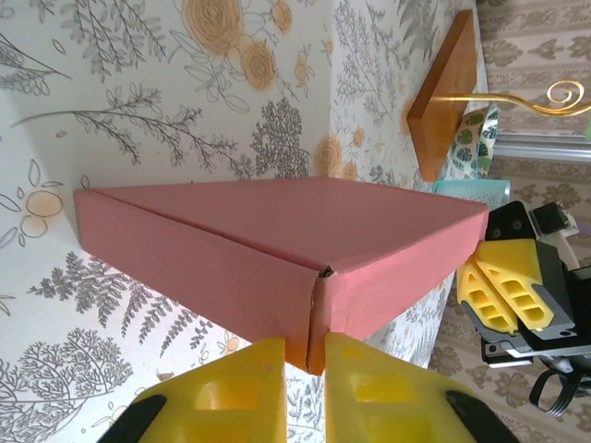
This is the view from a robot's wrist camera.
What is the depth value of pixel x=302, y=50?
25.6 centimeters
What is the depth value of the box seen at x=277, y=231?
11.7 centimeters
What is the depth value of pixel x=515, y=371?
70.9 centimeters
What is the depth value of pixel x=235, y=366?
7.4 centimeters
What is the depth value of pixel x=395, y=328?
54.2 centimeters
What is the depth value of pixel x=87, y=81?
15.2 centimeters
